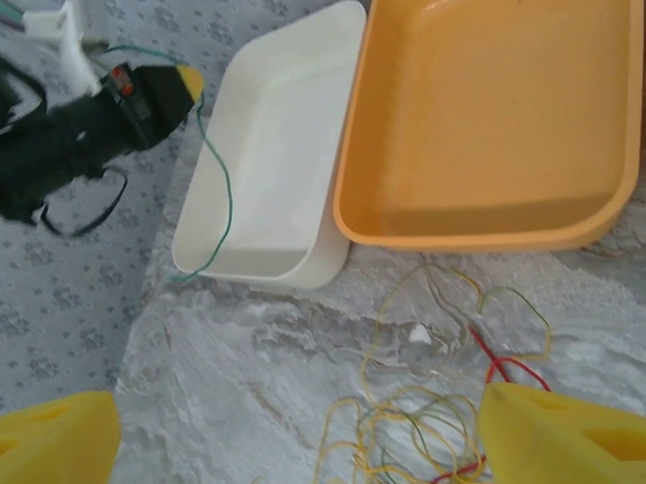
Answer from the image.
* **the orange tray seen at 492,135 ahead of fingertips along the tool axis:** 14 in
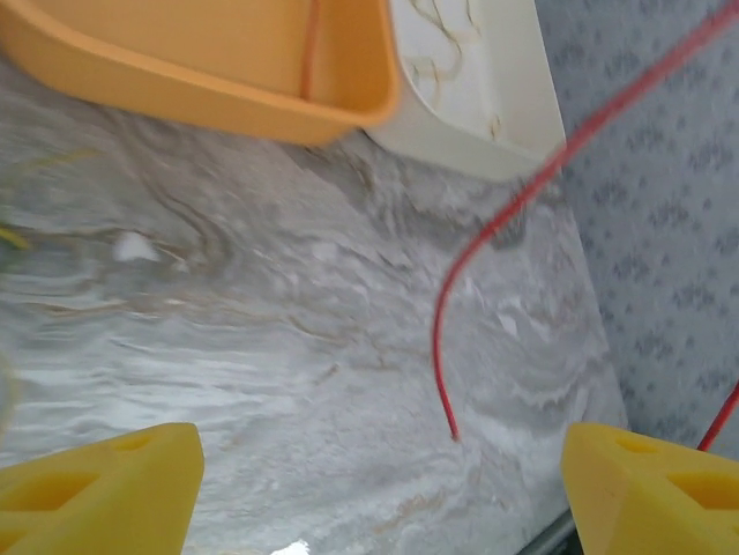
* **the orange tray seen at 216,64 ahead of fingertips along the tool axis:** 11 in
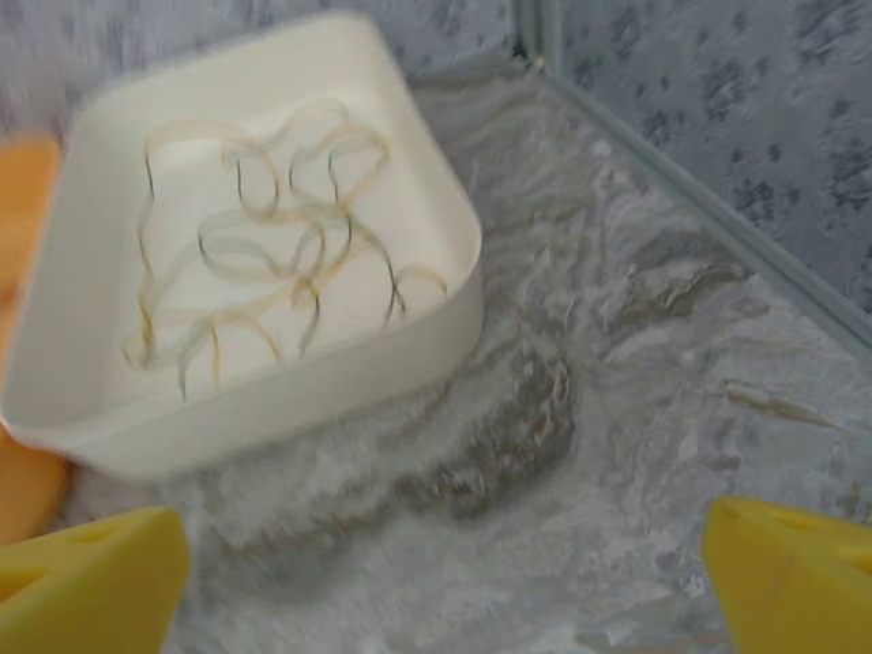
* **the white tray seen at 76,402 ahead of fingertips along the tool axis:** 7 in
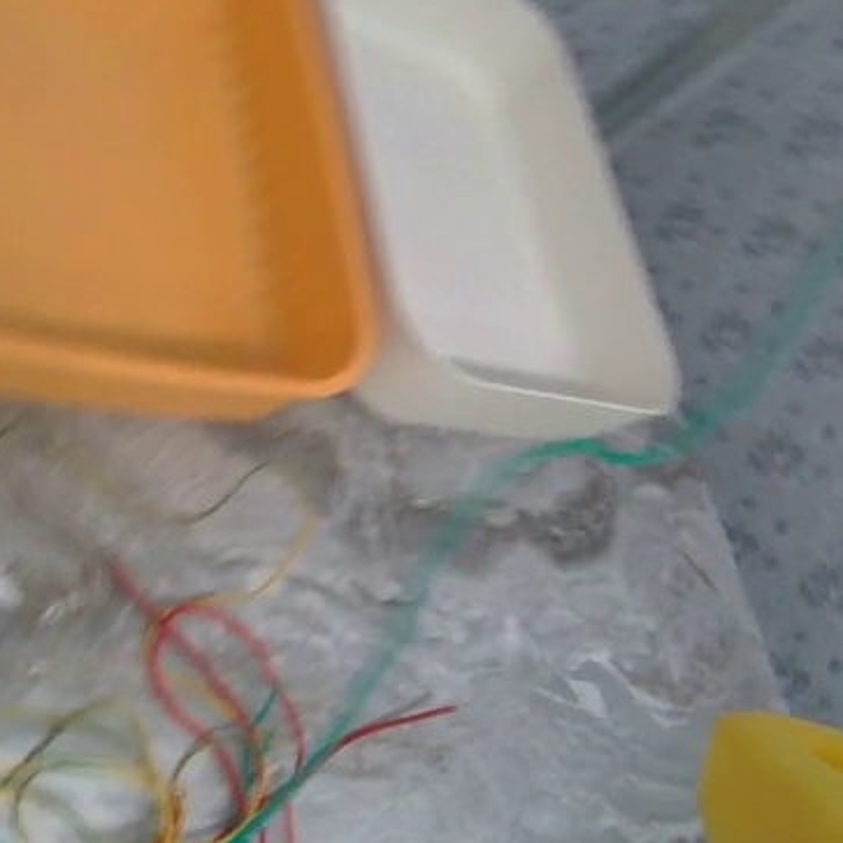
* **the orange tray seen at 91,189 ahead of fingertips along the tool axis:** 16 in
